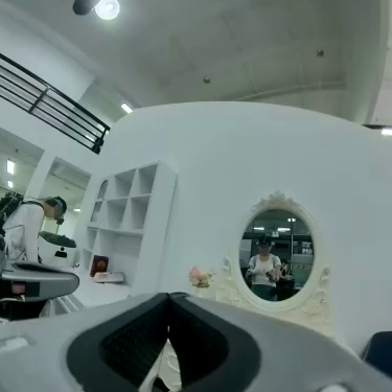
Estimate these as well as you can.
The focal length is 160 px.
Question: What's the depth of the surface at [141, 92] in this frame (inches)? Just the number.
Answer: 176.3

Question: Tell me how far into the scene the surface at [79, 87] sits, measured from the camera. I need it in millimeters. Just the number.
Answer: 3210

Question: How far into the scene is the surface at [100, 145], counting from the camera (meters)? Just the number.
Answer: 3.408

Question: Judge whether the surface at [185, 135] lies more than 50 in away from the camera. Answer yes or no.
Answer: yes

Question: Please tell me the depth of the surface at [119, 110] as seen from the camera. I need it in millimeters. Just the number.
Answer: 4562

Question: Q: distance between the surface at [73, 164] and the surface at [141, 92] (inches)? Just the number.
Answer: 132.2

